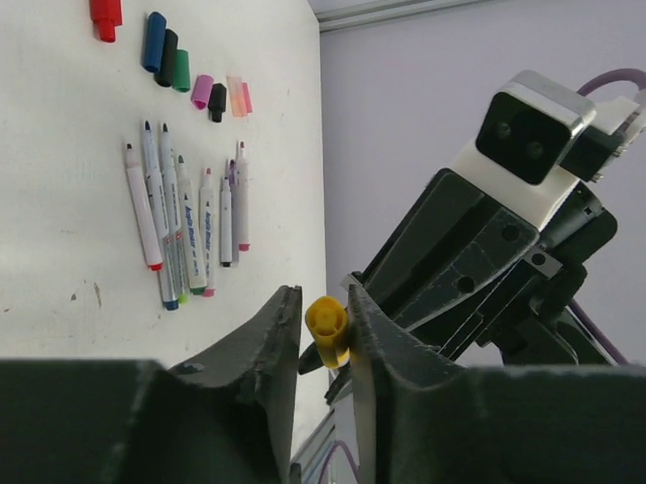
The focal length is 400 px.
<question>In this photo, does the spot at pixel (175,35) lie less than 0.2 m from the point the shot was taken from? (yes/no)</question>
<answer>No</answer>
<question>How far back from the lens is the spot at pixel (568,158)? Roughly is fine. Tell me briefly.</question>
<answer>The spot at pixel (568,158) sits 0.19 m from the camera.</answer>
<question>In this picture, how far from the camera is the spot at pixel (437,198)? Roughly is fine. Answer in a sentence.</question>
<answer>Measured from the camera, the spot at pixel (437,198) is 0.20 m away.</answer>
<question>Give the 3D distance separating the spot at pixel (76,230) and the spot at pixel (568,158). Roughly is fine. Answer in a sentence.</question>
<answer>The real-world distance between the spot at pixel (76,230) and the spot at pixel (568,158) is approximately 0.26 m.</answer>
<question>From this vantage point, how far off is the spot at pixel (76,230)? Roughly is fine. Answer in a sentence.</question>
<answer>From the lens, the spot at pixel (76,230) is about 0.22 m away.</answer>
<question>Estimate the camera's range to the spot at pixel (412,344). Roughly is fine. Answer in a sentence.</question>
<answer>Along the camera's viewing axis, the spot at pixel (412,344) is 0.09 m out.</answer>
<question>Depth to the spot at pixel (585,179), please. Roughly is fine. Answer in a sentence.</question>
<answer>The range from the camera to the spot at pixel (585,179) is 0.19 m.</answer>
